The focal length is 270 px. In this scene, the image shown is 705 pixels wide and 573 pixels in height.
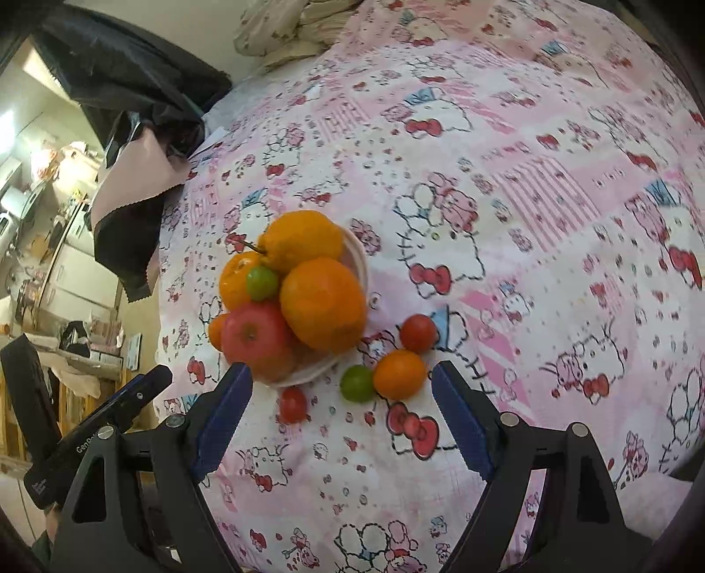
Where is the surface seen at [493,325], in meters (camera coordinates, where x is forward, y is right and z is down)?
(0.202, 0.128, 0.027)

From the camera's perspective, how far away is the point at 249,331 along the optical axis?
0.229m

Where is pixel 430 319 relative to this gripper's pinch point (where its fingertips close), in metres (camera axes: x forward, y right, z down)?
(0.088, 0.073, -0.015)

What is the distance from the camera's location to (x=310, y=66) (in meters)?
0.636

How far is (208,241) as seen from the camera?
450mm

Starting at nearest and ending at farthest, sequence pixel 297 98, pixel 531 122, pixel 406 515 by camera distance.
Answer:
pixel 406 515, pixel 531 122, pixel 297 98

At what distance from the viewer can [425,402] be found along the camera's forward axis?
21.2 centimetres

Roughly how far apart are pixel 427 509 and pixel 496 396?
109 millimetres

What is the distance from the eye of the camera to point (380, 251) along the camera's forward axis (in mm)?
291

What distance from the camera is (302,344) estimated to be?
24.7 cm

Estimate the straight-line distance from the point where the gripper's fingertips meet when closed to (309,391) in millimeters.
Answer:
155

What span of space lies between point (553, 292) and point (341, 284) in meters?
0.183

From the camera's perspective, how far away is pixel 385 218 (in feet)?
0.984

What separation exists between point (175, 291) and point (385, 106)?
50.1cm

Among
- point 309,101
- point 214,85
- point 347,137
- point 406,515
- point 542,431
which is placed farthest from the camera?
point 214,85

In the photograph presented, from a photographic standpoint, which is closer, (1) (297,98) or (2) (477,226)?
(2) (477,226)

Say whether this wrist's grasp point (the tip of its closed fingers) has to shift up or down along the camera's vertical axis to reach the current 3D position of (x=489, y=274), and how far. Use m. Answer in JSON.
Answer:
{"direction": "up", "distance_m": 0.053}

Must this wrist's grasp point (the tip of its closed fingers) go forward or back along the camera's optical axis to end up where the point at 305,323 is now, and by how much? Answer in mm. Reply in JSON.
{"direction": "forward", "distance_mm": 75}

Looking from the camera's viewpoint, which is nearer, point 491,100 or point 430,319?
point 430,319

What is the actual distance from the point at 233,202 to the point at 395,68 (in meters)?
0.421

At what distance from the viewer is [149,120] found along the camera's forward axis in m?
0.512

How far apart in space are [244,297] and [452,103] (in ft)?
1.265

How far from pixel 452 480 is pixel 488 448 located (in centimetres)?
15.4

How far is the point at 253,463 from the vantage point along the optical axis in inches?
9.92

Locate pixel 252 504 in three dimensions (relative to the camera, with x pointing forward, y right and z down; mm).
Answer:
(230, -103, 245)

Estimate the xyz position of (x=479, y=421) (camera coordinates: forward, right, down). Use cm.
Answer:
(7.1, 4.4, 4.1)

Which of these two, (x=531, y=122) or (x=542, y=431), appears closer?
(x=542, y=431)
